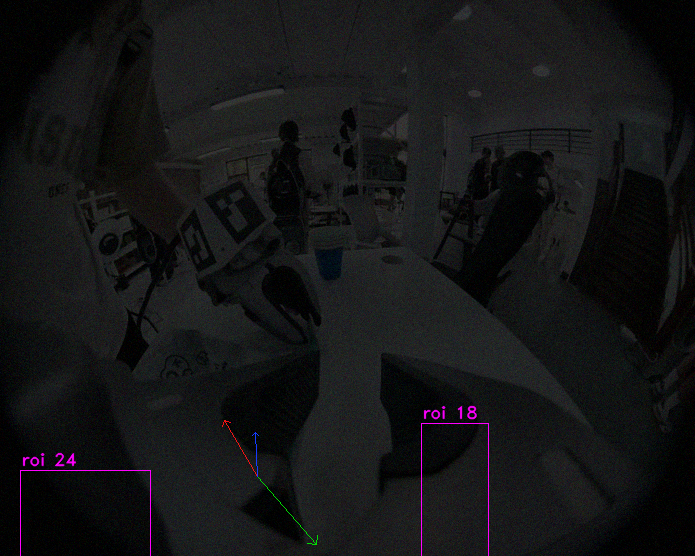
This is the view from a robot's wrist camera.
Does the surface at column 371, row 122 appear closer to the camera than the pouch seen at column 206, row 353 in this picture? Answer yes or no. No
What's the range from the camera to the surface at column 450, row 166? 412.4 centimeters
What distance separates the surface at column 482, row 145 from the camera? 345.2 centimeters
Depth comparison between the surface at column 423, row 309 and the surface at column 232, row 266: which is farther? The surface at column 423, row 309
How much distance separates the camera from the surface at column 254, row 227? 15.4 centimeters
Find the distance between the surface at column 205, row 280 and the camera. 14.1 centimeters
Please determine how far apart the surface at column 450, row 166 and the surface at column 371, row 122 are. 414.9 centimeters
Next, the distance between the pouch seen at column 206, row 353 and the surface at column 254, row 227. 15.6 centimeters
